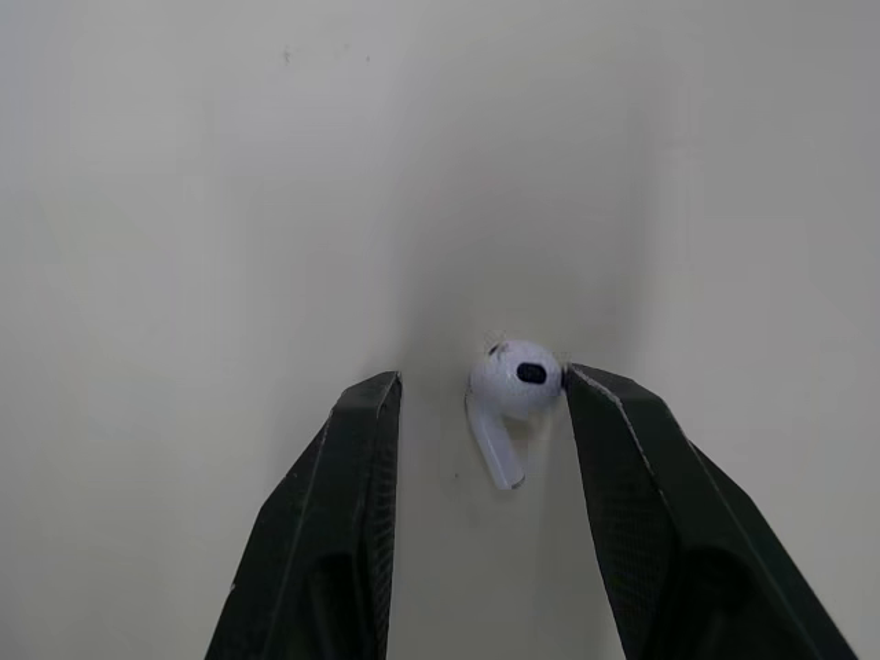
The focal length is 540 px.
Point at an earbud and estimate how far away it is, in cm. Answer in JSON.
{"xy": [514, 381], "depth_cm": 9.1}
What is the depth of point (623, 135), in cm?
9.9
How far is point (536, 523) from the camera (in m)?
0.105
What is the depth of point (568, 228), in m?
0.101
